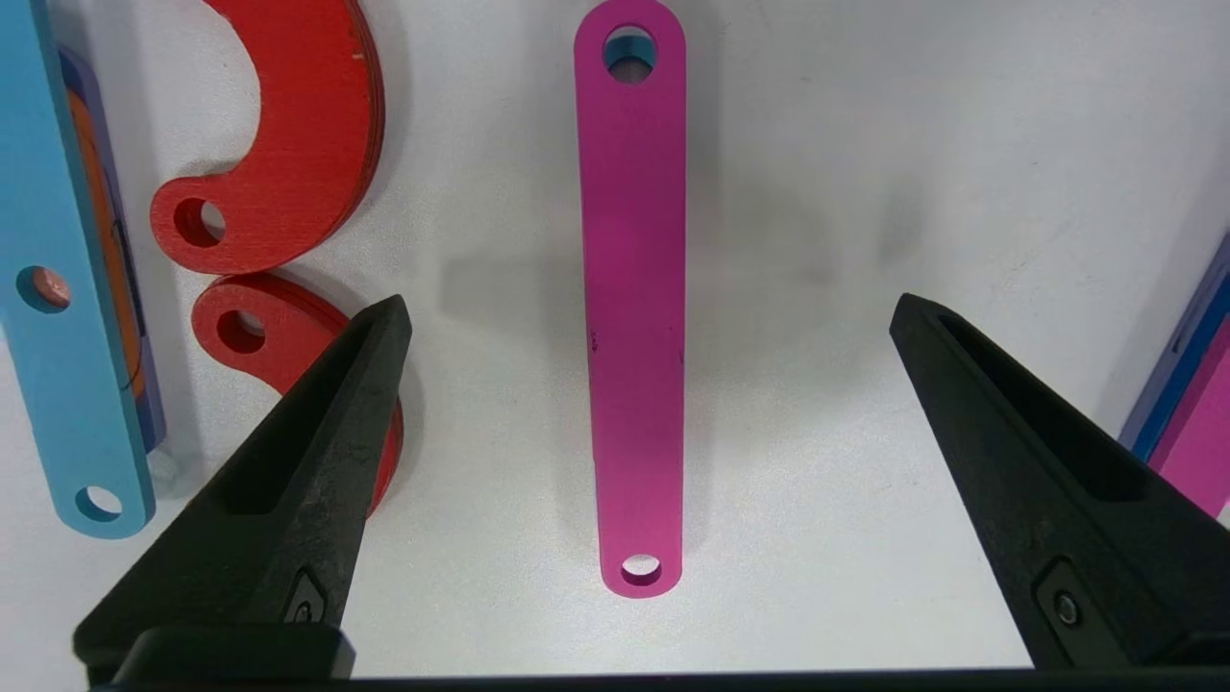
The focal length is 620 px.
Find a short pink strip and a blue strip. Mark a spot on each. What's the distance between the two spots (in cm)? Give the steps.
Short pink strip: pixel (634, 308), depth ~ 12.8 cm
Blue strip: pixel (59, 287), depth ~ 12.4 cm
Offset in the image plane ~ 11.6 cm
Depth offset = 12.8 - 12.4 = 0.4 cm
Straight-line distance = sqrt(offset in the image plane**2 + depth offset**2) = sqrt(11.6**2 + 0.4**2) = 11.6 cm
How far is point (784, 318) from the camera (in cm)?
13.8
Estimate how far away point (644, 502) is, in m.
0.144
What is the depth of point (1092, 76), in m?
0.121
